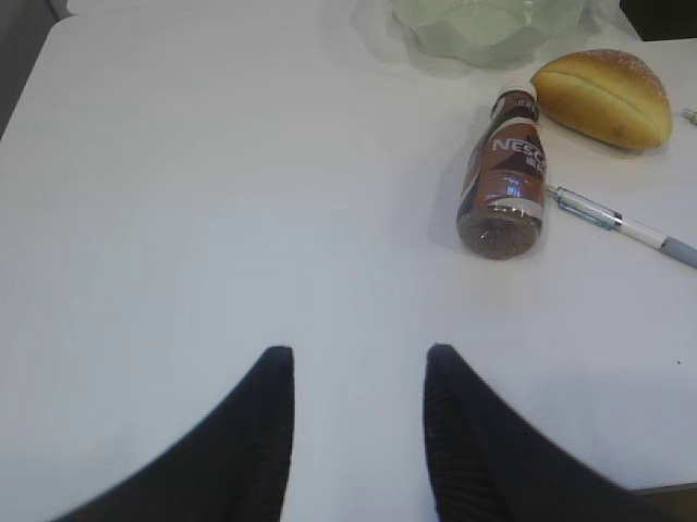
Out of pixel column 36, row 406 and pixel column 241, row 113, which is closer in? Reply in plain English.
Should be pixel column 36, row 406.

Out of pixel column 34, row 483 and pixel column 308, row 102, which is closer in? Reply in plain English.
Should be pixel column 34, row 483.

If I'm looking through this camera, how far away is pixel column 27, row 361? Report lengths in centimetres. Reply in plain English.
Looks like 37.0 cm.

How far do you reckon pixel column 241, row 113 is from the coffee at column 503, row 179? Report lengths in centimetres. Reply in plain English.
The distance is about 26.8 cm.

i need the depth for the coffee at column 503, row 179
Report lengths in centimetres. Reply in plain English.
It's 37.0 cm away.

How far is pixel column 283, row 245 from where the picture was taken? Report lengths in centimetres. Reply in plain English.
It's roughly 41.8 cm from the lens.

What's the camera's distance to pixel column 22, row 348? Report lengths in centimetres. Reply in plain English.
I'd estimate 37.6 cm.

